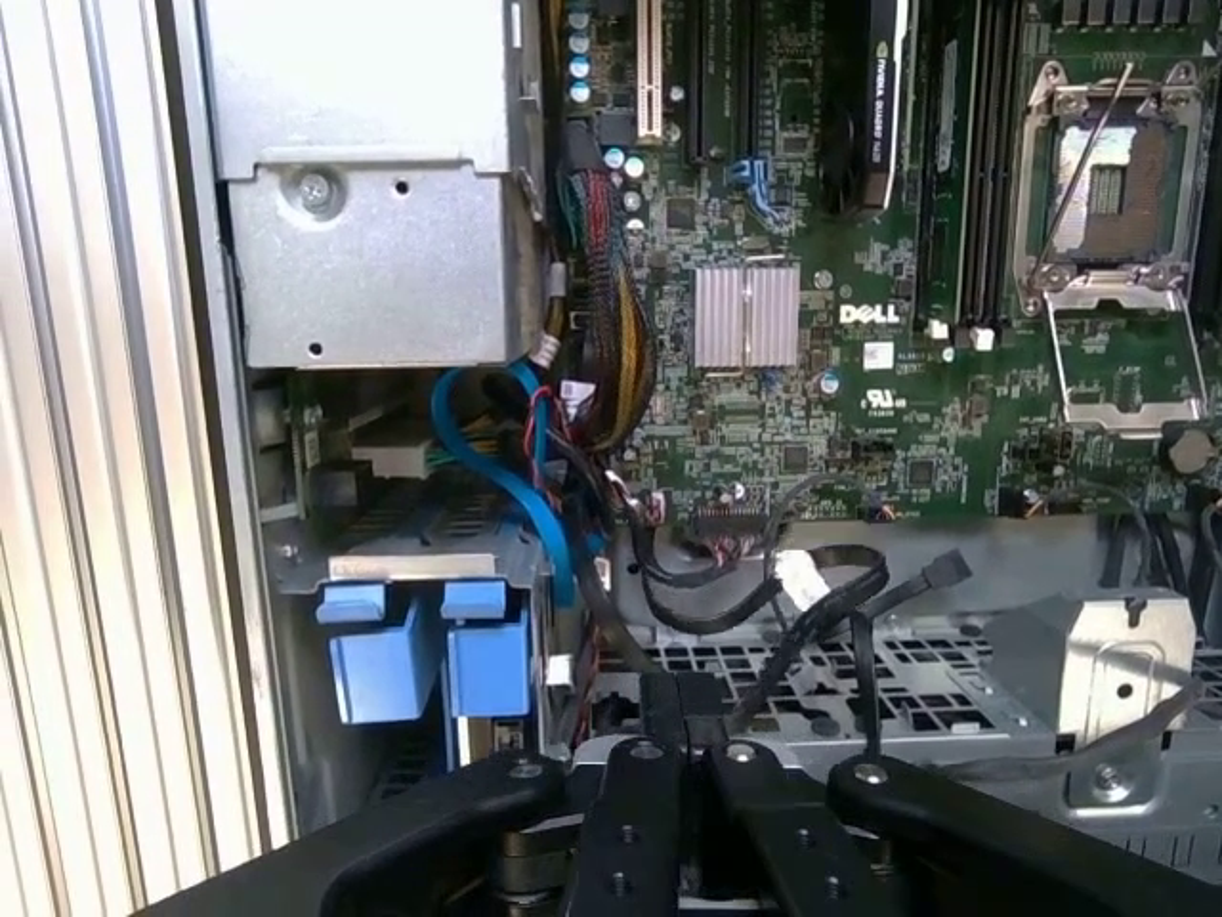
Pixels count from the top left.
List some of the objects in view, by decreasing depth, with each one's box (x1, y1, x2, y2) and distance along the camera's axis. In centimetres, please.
- green motherboard: [569, 0, 1222, 520], 32.2 cm
- silver metal bracket: [1043, 269, 1207, 439], 31.6 cm
- metal CPU socket: [1048, 103, 1184, 266], 31.6 cm
- silver heatsink: [695, 264, 800, 371], 31.5 cm
- black memory slot: [684, 0, 714, 164], 30.2 cm
- black memory slot: [731, 0, 766, 160], 29.6 cm
- black memory slot: [959, 0, 1022, 329], 29.2 cm
- black memory slot: [913, 2, 955, 331], 29.0 cm
- multicolored wire bundle: [561, 170, 657, 453], 24.6 cm
- silver metal power supply: [202, 0, 542, 367], 17.0 cm

